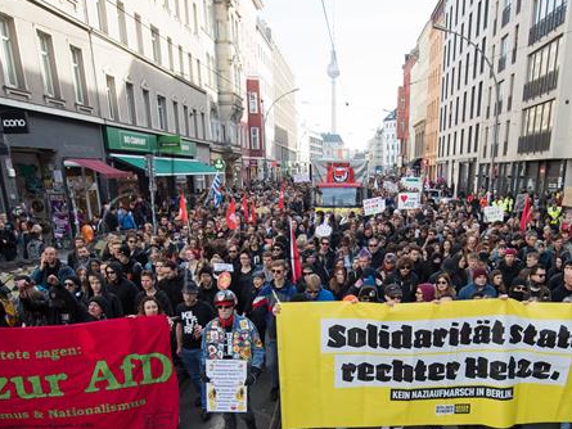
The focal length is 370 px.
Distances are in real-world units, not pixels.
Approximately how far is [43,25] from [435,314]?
693 inches

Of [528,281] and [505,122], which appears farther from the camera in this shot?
[505,122]

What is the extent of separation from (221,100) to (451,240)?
3368 centimetres

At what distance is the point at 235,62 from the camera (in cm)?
3936

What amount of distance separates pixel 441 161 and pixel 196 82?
29875mm

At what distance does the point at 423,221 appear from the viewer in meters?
13.0

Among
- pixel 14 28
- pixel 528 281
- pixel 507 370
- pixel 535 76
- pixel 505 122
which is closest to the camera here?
pixel 507 370

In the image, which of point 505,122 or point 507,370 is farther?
point 505,122

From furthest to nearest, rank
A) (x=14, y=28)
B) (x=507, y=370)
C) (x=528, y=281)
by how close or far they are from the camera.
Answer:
(x=14, y=28) > (x=528, y=281) > (x=507, y=370)

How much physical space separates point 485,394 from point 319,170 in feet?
47.4

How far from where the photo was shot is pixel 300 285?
6090mm

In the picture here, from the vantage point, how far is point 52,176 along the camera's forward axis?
633 inches

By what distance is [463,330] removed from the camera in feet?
12.5

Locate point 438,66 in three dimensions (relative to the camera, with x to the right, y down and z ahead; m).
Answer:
(20.57, -19.59, 47.88)

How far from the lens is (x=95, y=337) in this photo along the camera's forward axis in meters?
4.26

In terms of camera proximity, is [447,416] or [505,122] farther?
[505,122]

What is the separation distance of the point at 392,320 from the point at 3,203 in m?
14.6

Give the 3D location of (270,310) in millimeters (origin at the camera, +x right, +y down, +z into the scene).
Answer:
(-157, 1261, 4919)

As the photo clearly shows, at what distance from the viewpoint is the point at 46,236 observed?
1542 centimetres

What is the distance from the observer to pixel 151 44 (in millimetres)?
23870

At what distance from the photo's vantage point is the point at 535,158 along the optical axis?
2109 centimetres

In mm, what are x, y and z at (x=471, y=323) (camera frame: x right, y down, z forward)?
(2026, 1180, 3784)

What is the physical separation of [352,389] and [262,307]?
5.79 ft
